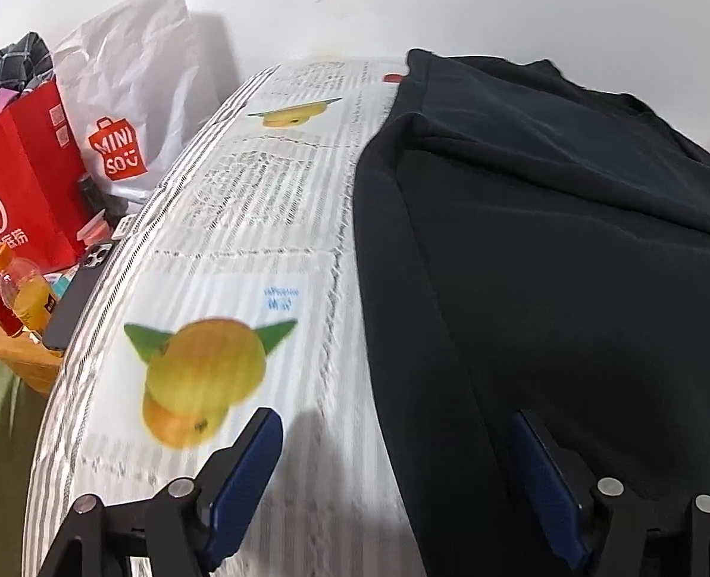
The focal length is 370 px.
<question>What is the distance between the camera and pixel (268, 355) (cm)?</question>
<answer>Depth: 14.7 cm.</answer>
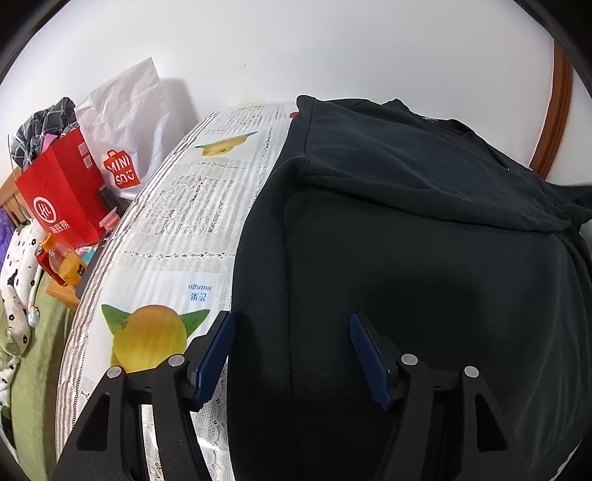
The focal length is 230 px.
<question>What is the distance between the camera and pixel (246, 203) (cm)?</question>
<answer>Depth: 18.8 cm.</answer>
